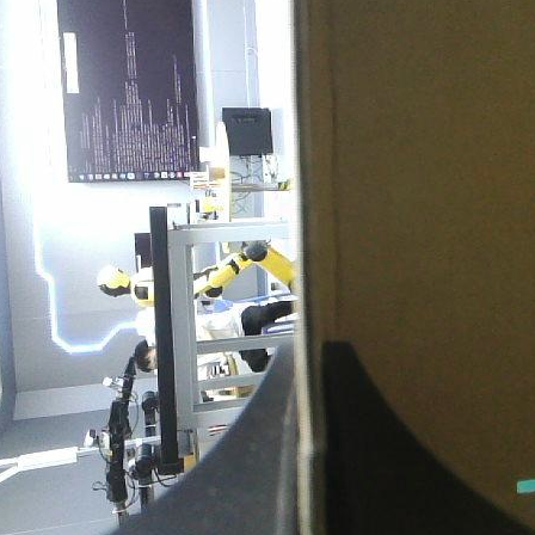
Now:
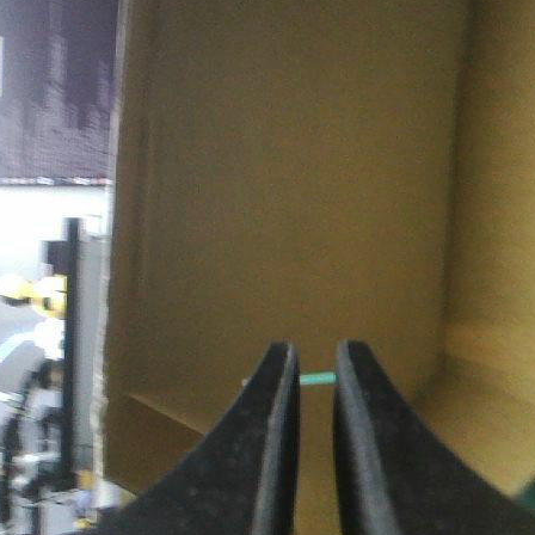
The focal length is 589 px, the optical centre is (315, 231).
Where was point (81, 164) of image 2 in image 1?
[162, 158]
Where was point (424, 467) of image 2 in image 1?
on the gripper
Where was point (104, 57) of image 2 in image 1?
[176, 51]
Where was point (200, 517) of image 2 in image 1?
on the gripper
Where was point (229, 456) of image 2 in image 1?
on the gripper
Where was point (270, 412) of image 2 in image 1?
on the gripper
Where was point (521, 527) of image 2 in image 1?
on the gripper
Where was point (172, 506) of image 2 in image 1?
on the gripper
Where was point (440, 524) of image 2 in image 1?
on the gripper
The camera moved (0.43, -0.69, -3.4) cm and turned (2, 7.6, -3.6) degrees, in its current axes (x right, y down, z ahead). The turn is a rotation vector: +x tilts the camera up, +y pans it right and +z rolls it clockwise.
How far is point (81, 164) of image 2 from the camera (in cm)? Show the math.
In image 1: (162, 158)
Lens distortion: small
Corrected for the turn = (162, 158) rotated by (-2, -7.6, 3.6) degrees = (81, 164)
Shift in x = 81 - 81 = 0 px, too small to triangulate
Depth by eye ~ 476.1 cm
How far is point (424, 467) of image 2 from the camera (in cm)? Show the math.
In image 1: it moves with the camera, so can't triangulate
Depth by eye ~ 7.4 cm
